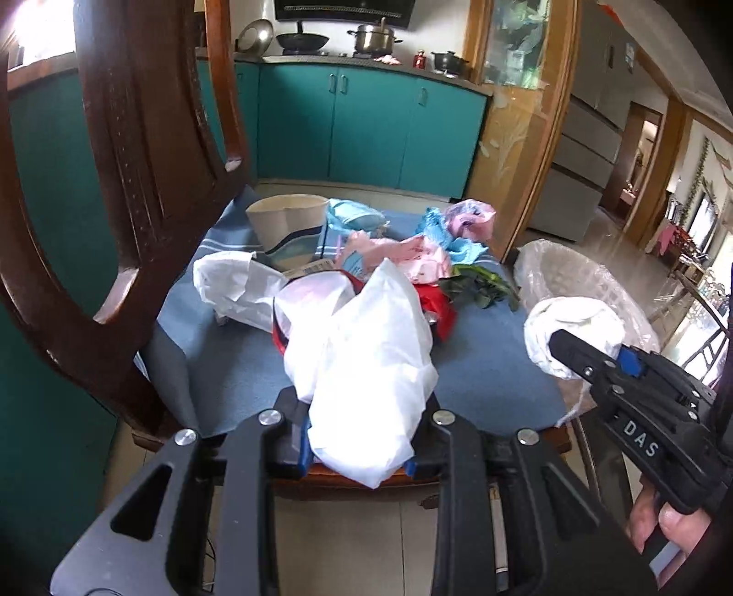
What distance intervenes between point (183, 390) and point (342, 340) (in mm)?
168

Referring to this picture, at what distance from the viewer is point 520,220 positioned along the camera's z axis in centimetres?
109.0

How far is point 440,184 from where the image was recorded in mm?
1638

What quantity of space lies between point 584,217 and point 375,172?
1604 millimetres

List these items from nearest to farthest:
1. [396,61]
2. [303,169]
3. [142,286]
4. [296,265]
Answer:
[142,286], [296,265], [396,61], [303,169]

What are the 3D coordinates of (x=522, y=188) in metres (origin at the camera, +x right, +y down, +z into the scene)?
(0.762, -0.486, 1.050)

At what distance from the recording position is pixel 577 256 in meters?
0.390

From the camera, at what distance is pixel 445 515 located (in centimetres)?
4.6

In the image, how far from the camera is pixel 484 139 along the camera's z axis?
1.363 m

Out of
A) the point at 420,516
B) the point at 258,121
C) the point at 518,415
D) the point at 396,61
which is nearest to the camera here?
the point at 518,415

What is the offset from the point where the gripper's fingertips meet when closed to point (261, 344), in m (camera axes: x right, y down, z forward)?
(-0.090, 0.013, 0.128)

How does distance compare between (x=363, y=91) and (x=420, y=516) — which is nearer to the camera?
(x=420, y=516)

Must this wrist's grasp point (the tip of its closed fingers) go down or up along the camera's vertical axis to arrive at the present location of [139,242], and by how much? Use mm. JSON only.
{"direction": "up", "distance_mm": 77}

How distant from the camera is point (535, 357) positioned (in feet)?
0.529

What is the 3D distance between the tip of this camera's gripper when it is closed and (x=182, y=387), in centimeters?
14.7

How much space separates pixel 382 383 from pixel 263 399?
17.4 cm

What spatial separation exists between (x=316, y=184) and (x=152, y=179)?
1.557 metres

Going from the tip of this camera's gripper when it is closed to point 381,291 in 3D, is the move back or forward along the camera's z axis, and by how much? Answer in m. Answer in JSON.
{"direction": "back", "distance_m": 0.034}

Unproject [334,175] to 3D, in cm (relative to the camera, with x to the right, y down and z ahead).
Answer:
(-12.4, -72.1, 159.5)

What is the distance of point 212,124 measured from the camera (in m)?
0.831

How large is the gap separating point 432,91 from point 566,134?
2.877ft

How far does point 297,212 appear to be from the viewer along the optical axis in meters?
0.300

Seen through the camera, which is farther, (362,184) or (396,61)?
(362,184)

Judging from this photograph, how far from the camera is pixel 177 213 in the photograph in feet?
0.749

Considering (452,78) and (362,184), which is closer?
(452,78)

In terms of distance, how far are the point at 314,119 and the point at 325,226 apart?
1.287 meters

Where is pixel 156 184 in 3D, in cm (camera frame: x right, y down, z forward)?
(-17.7, -9.9, 19.1)
